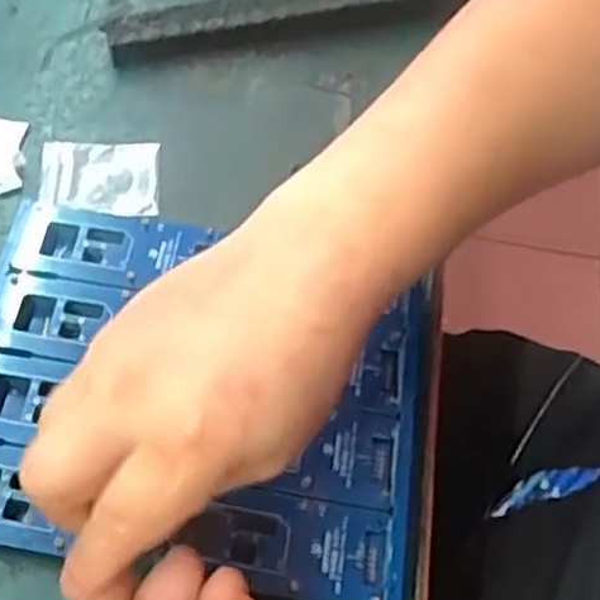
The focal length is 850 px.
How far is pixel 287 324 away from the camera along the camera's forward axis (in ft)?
0.876

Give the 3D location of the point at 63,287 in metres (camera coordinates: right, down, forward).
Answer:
(-0.107, -0.006, 0.377)

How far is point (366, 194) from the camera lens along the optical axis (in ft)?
0.955

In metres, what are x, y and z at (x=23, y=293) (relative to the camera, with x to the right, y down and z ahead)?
(-0.124, -0.003, 0.373)

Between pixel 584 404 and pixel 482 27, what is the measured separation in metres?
0.282

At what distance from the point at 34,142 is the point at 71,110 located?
0.030m

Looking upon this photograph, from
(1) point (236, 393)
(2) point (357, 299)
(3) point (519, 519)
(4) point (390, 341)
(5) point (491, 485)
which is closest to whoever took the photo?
(1) point (236, 393)

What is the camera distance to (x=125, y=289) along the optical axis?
0.379 metres

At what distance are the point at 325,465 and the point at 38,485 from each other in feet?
0.418

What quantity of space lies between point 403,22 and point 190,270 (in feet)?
0.909

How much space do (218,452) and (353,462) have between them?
0.110 meters

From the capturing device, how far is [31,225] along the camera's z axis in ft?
1.291

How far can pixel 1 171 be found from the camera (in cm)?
42.1

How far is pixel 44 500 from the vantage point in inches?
10.13

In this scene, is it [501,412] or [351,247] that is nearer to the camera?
[351,247]

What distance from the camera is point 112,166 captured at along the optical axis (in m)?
0.433

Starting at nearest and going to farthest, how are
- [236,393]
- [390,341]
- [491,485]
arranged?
[236,393]
[390,341]
[491,485]

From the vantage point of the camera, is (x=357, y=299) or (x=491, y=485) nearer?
(x=357, y=299)

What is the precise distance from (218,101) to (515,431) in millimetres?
273

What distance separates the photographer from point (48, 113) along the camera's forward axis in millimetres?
451

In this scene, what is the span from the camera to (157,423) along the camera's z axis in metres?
0.247

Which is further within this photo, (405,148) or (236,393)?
(405,148)

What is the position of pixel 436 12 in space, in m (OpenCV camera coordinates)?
(0.076, -0.164, 0.503)
